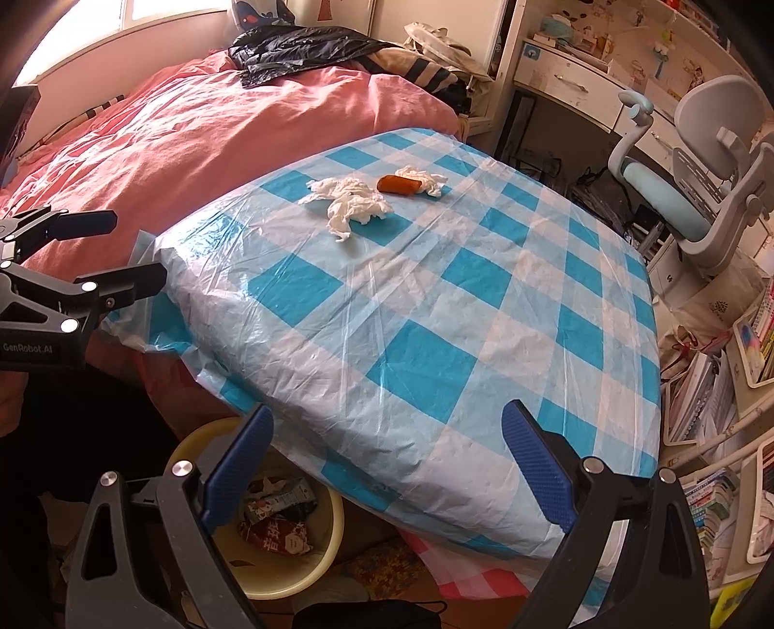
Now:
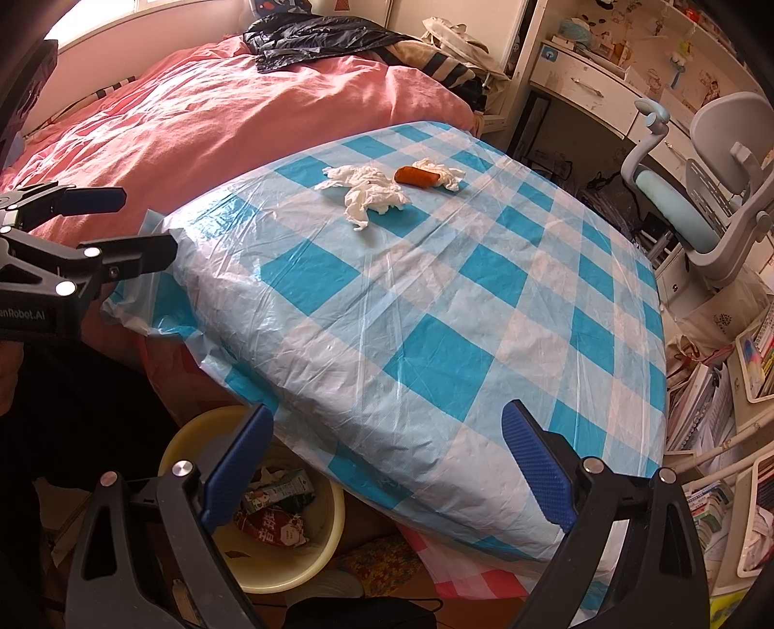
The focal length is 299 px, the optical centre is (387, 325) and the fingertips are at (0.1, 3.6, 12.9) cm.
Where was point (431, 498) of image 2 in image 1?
[417, 498]
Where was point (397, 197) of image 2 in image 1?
[378, 206]
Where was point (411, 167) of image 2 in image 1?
[393, 176]
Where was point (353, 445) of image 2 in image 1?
[340, 450]
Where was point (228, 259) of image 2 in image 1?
[217, 276]
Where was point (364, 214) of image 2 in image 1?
[346, 225]
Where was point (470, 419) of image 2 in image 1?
[454, 420]
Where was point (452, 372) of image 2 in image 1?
[434, 375]
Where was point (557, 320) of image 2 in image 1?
[542, 319]
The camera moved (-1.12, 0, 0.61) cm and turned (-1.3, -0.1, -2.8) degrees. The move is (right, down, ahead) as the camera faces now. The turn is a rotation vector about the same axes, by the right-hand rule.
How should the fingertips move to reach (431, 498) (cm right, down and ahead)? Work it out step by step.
In image 1: (417, 498)
Lens distortion: too large to triangulate
Estimated depth ≈ 14.4 cm
Right of the camera ≈ 2.4 cm
Down from the camera ≈ 9.6 cm
From the fingertips = (right, down, depth) - fingertips = (2.4, 9.6, 14.4) - (0.1, 3.6, 12.9) = (2.3, 6.0, 1.5) cm
Between the fingers? no
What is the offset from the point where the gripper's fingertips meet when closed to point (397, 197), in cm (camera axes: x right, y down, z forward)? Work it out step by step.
In image 1: (378, 206)
Lens distortion: small
Corrected for the turn = (378, 206) rotated by (1.3, 0.1, 2.8) degrees = (384, 198)
Shift in x = 384 - 397 = -13 px
Pixels from centre = 384 - 387 = -3 px
Depth = (focal length · move right - pixels from centre · move ahead) / shift = (299 · (-1.12) - (-3) · 0.61) / (-13) = (-334.88 - (-1.83)) / (-13) = -333.05 / (-13) = 25.6 cm
Right of the camera ≈ 1.0 cm
Down from the camera ≈ -11.7 cm
From the fingertips = (right, down, depth) - fingertips = (1.0, -11.7, 25.6) - (0.1, 3.6, 12.9) = (0.9, -15.3, 12.7) cm
Between the fingers? no
